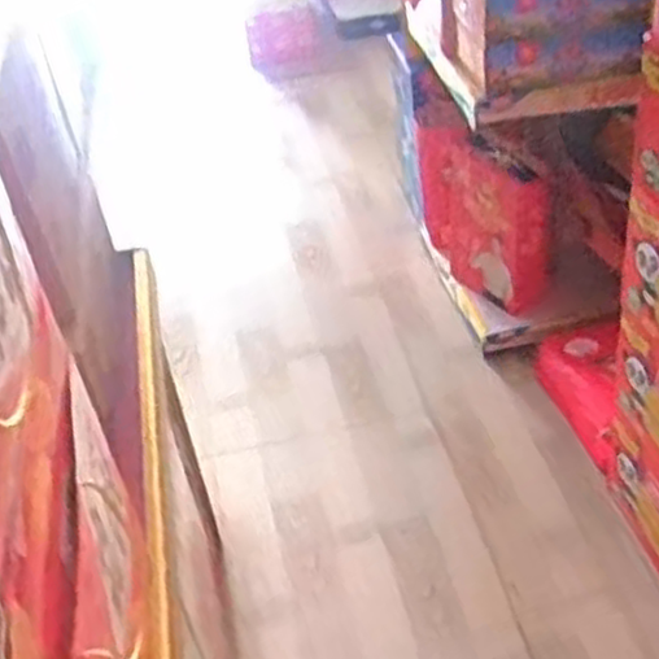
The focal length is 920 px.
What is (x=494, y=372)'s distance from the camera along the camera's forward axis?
2.091 metres

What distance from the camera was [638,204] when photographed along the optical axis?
1.364 meters

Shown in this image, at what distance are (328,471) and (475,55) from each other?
927mm

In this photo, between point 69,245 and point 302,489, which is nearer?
point 69,245

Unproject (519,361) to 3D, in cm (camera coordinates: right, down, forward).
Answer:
(44.8, 7.5, 211.6)

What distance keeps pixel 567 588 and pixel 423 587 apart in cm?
27.4

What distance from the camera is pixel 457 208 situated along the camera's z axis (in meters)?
2.148

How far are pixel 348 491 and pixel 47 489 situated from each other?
4.373 ft

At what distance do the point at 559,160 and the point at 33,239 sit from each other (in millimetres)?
1353

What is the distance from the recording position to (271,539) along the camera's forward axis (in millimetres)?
1898

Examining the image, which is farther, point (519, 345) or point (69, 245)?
point (519, 345)

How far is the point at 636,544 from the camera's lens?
1.661 meters

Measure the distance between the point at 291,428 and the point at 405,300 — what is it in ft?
1.470

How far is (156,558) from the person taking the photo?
0.991 meters

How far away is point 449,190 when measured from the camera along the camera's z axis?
84.79 inches

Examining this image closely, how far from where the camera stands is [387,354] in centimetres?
231.3

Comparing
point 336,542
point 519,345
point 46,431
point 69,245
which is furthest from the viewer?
point 519,345

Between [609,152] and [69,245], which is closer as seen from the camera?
[69,245]

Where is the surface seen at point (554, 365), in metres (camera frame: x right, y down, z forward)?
(0.494, 0.078, 1.964)

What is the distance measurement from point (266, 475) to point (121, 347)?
0.801 metres

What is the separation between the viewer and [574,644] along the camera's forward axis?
5.113 feet

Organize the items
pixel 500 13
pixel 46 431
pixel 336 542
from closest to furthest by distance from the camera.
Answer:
pixel 46 431, pixel 500 13, pixel 336 542

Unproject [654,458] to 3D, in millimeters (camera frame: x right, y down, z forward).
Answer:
(561, 223, 1521)
